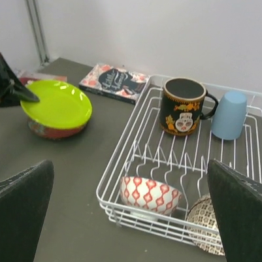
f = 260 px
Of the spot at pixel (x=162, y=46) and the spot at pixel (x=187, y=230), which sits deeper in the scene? The spot at pixel (x=162, y=46).
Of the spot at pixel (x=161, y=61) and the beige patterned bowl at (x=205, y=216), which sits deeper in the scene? The spot at pixel (x=161, y=61).
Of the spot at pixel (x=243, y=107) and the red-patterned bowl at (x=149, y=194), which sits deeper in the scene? The spot at pixel (x=243, y=107).
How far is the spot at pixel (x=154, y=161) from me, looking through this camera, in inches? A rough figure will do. 24 in.
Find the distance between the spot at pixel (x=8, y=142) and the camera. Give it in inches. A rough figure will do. 26 in.
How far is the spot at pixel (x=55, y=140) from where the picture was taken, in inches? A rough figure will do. 26 in.
